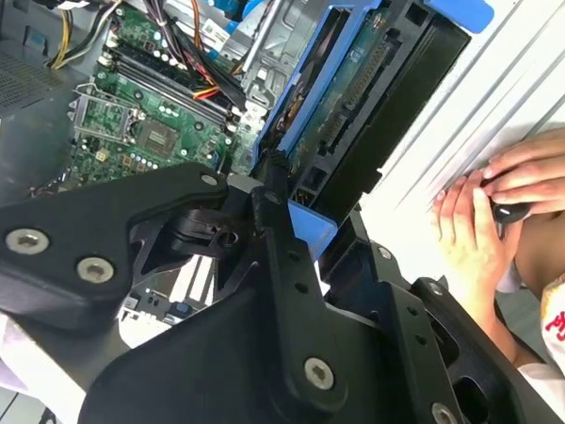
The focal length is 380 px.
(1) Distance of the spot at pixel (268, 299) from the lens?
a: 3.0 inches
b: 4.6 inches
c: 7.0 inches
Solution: a
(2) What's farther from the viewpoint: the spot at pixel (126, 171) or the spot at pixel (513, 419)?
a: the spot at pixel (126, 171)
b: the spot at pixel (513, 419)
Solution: a
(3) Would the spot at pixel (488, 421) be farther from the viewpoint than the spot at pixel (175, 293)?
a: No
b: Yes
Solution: a
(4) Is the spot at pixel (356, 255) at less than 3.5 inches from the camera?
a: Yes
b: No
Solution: b
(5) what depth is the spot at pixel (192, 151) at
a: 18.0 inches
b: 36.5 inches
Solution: a
